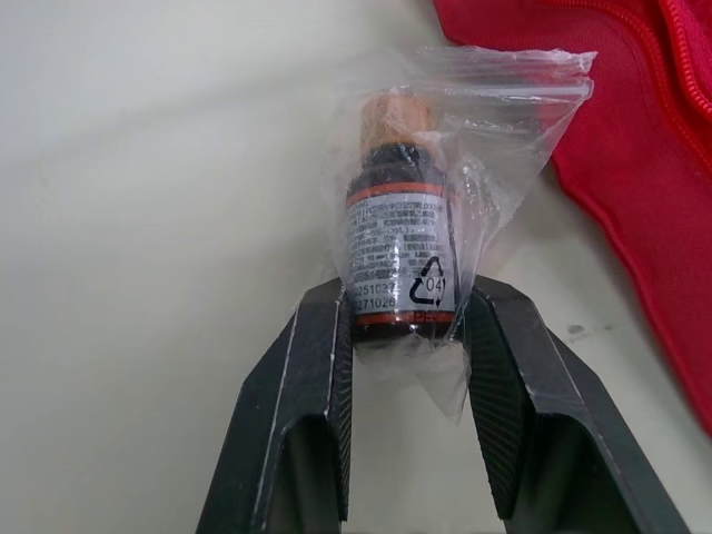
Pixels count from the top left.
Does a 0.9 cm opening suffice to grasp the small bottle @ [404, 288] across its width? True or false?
false

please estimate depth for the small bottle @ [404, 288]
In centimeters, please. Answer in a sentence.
The small bottle @ [404, 288] lies at roughly 8.1 cm from the camera.

